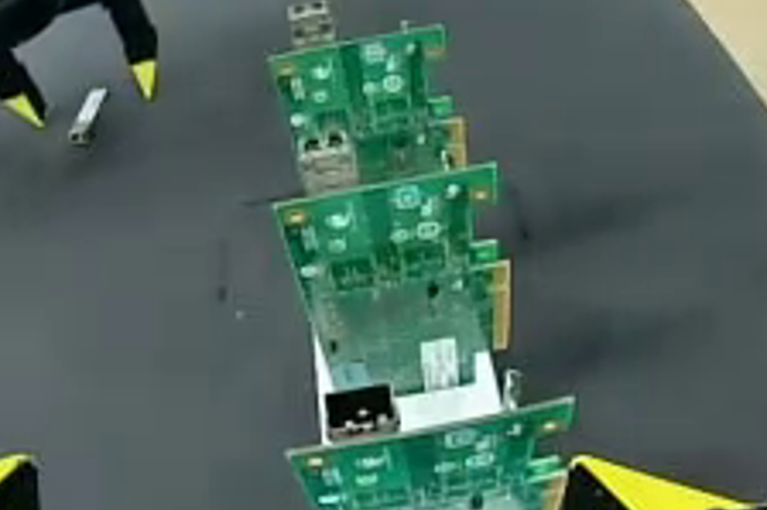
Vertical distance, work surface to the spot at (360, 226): 0.13 metres
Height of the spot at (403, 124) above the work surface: 0.10 metres
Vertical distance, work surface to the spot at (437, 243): 0.12 metres
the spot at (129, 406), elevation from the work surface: 0.00 metres
